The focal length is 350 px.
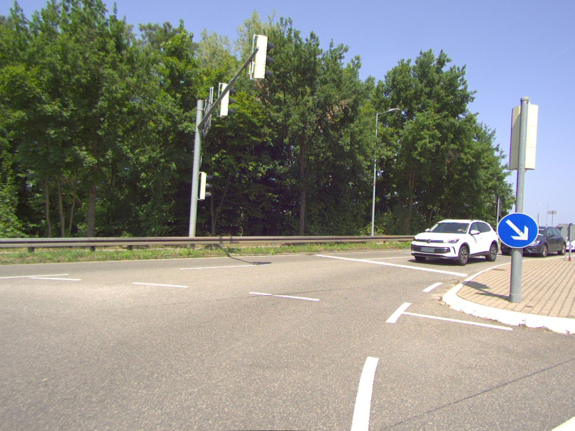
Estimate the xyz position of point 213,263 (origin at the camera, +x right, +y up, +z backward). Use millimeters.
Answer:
(-2388, -1494, -11242)

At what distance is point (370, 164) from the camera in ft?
70.2

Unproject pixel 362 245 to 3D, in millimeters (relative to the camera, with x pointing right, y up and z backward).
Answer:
(4159, -1619, -19790)

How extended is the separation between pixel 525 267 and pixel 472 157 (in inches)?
700

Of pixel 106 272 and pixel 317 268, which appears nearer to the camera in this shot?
pixel 106 272

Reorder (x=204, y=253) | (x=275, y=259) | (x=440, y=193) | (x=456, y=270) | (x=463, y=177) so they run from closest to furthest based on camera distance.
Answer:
(x=456, y=270), (x=275, y=259), (x=204, y=253), (x=463, y=177), (x=440, y=193)

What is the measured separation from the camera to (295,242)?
57.9 ft

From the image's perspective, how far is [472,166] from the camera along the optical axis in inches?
1058

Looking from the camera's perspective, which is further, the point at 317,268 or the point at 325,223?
the point at 325,223

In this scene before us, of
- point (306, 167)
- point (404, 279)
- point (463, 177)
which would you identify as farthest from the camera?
point (463, 177)

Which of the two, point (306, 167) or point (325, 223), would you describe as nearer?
point (306, 167)

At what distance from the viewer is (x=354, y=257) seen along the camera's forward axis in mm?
13834

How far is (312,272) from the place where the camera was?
385 inches

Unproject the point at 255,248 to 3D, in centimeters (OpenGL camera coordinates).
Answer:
(-148, -145, -1616)

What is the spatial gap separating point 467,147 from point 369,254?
15578mm

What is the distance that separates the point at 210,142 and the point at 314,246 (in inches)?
362

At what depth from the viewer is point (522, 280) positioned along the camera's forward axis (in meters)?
8.22

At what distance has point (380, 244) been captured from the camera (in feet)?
67.6

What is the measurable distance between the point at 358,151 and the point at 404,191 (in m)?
10.5

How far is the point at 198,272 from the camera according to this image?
9205 millimetres

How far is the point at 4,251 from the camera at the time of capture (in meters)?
11.8

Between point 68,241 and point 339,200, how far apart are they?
53.9 feet

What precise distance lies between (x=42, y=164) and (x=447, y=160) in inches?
1167
